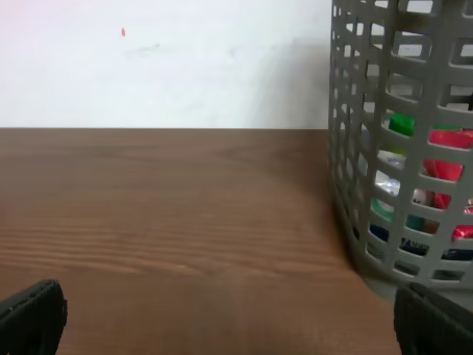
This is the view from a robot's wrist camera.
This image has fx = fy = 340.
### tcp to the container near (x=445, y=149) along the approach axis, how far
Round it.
Roughly 0.11 m.

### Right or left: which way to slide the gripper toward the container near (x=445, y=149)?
Right, no doubt.

